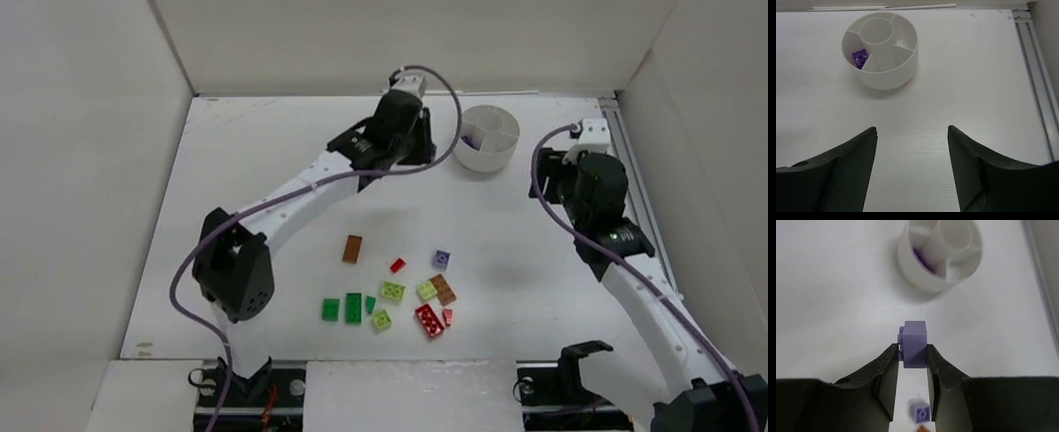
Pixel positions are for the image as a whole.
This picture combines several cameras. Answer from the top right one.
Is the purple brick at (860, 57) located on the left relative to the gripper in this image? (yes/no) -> yes
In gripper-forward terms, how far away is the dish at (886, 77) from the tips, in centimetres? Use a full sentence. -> To be level with the dish at (886, 77), the gripper must still advance 17.4 centimetres.
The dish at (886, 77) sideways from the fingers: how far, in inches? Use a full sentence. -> The lateral move that lines the hand up with the dish at (886, 77) is 2.1 inches left.
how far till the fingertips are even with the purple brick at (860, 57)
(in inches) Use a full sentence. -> Measured along the approach axis, the fingertips are short of the purple brick at (860, 57) by 9.6 inches.
